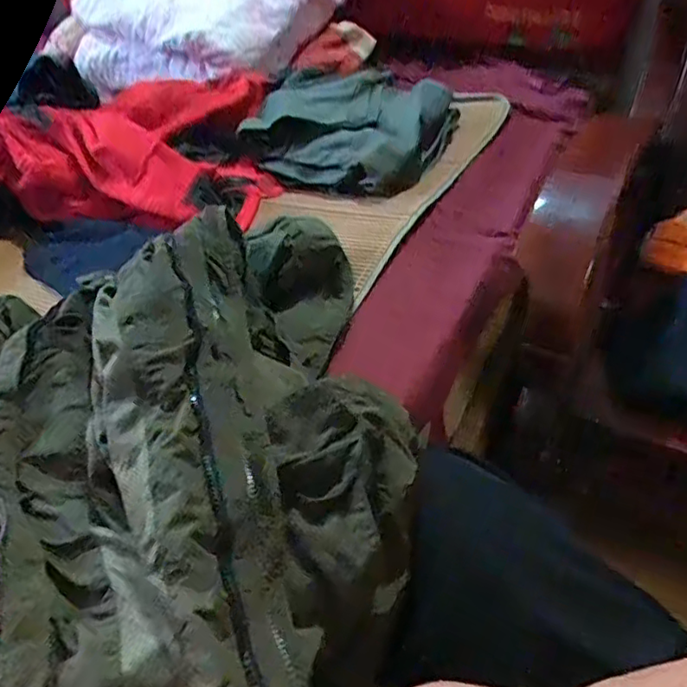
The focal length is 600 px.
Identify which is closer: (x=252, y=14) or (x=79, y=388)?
(x=79, y=388)

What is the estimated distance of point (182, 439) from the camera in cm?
38.6

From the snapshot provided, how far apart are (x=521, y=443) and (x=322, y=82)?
0.626m

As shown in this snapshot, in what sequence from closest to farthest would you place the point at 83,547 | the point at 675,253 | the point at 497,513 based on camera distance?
1. the point at 83,547
2. the point at 497,513
3. the point at 675,253

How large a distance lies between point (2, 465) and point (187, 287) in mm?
185

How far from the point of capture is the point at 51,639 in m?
0.338

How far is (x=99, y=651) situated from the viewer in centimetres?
33.4

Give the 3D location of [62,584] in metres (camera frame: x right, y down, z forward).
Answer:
(-0.175, 0.150, 0.374)

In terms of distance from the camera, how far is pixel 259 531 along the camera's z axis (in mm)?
375

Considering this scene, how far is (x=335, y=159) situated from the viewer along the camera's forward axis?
2.572 ft

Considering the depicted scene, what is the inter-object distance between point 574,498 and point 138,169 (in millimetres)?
658

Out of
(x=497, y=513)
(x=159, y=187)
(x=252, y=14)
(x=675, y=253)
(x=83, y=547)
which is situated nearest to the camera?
(x=83, y=547)

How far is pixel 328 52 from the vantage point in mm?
1085

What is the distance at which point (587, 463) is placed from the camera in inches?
26.04

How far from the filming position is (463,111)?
99.9cm

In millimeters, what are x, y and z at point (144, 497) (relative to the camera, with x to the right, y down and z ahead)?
(-123, 95, 370)

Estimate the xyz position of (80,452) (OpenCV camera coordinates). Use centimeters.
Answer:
(-19.3, 8.0, 44.1)

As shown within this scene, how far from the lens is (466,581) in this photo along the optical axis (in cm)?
42.0

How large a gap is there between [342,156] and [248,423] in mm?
476

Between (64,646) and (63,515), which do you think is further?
(63,515)

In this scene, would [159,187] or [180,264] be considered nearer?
[180,264]

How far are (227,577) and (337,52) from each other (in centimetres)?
98.0

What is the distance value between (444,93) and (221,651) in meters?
0.812
